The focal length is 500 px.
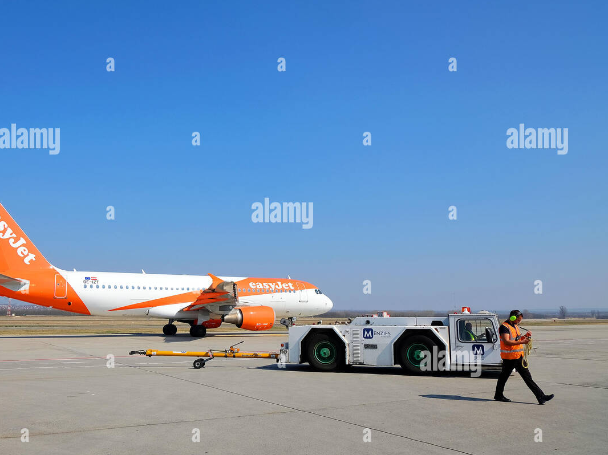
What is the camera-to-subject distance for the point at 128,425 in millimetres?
7964

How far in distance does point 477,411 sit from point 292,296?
26.6 m

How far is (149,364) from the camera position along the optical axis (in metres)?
17.0

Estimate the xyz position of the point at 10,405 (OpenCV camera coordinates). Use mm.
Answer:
(-5749, 3496, 9489)

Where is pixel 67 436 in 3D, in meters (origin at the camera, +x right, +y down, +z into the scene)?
(-3.50, 3.10, 7.20)

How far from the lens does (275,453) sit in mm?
6508

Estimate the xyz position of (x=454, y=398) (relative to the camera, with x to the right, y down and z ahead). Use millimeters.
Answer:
(3256, 3718, 10903)

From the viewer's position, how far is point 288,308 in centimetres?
3563

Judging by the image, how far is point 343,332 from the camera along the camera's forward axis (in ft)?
48.7

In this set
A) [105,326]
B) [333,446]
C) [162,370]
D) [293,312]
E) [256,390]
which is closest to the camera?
[333,446]

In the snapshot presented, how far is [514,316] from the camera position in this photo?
1093 cm

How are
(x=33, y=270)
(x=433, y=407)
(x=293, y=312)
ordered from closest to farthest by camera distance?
(x=433, y=407)
(x=33, y=270)
(x=293, y=312)

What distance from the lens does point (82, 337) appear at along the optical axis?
31.6 m

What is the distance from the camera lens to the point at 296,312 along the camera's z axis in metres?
36.0

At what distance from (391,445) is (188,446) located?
282 cm

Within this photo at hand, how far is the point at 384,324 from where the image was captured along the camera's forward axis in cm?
1445

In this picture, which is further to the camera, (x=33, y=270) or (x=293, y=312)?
(x=293, y=312)

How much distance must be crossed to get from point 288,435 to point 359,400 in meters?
3.39

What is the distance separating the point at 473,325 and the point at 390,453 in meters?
7.98

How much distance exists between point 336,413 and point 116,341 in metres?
22.2

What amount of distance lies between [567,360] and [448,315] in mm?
8592

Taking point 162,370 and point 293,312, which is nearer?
point 162,370

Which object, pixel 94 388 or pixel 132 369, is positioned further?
pixel 132 369
